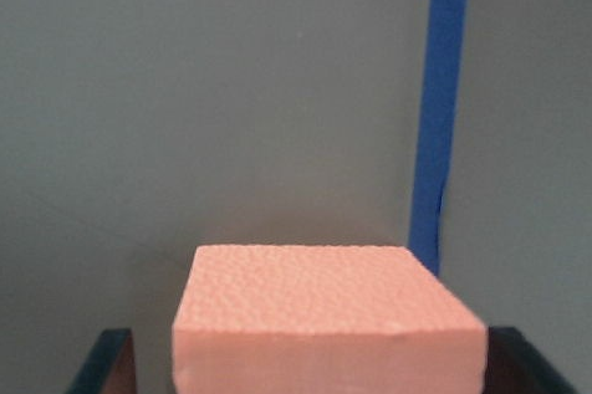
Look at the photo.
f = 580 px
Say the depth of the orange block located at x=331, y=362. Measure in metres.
0.110m
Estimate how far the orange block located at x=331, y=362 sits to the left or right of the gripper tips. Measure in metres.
right 0.002m
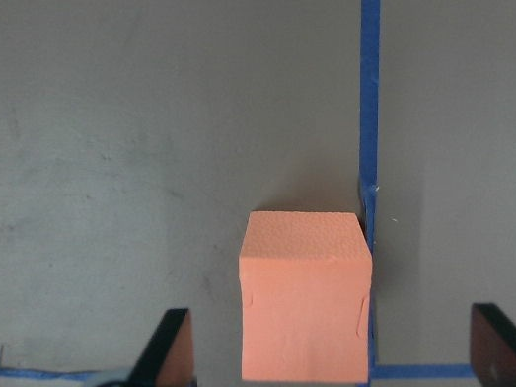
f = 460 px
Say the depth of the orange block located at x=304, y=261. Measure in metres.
0.200m
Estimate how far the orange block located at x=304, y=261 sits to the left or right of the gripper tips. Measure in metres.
left 0.008m
